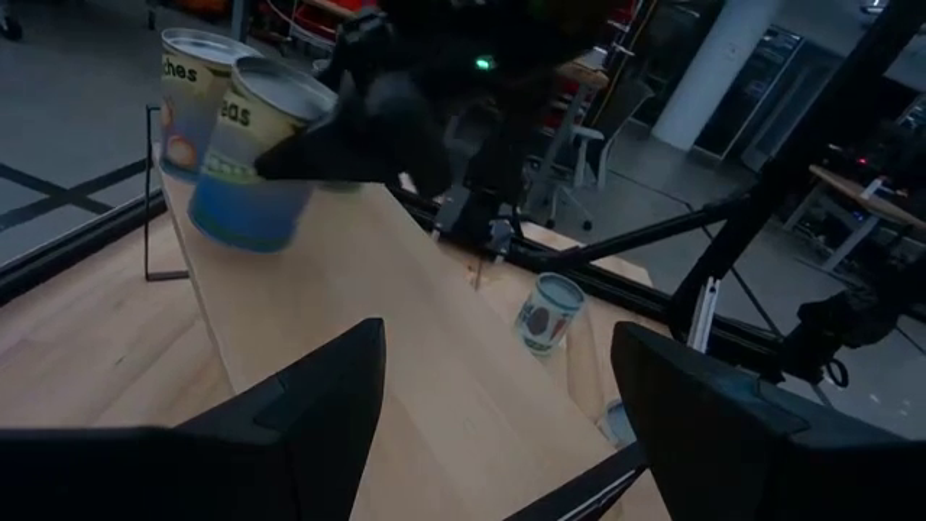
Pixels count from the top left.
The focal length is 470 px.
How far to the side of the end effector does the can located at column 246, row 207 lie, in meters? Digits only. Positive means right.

-0.145

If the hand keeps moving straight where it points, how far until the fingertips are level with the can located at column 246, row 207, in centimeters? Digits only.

18.3

